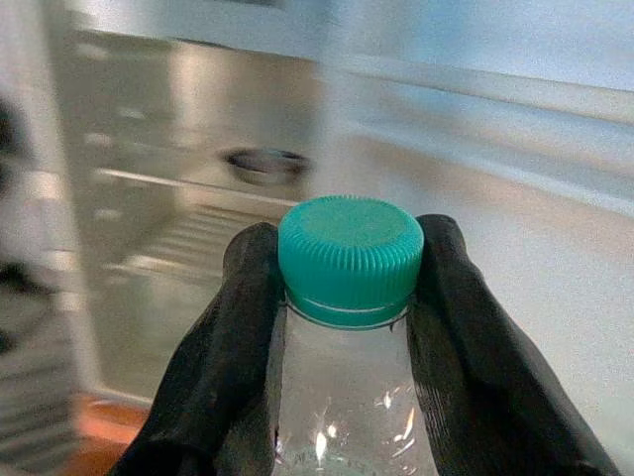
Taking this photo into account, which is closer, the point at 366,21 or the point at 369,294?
the point at 369,294

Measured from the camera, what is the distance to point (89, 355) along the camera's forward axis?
25.98 inches

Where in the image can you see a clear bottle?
(349, 398)

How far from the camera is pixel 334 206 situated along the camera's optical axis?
9.1 cm

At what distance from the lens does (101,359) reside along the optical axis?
686mm

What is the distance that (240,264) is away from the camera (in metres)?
0.079

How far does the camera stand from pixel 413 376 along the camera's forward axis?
0.286ft

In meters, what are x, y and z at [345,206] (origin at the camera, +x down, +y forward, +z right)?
(-0.006, 0.090, 0.006)

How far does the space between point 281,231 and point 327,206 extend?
14 millimetres

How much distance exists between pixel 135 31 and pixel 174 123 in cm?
27.5

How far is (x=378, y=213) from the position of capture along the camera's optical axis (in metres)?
0.087

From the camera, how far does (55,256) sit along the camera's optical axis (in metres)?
0.553

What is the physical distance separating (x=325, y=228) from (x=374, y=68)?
0.221 meters

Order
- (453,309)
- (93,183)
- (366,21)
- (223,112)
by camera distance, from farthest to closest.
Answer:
(223,112) → (93,183) → (366,21) → (453,309)

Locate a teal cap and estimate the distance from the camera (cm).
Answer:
(349, 257), 7.2 cm

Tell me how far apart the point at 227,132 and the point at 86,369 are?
507 mm

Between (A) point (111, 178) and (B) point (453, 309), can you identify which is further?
(A) point (111, 178)

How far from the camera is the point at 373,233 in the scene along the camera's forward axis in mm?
79

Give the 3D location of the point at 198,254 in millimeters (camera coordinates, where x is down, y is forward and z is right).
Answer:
(37, 729, -215)
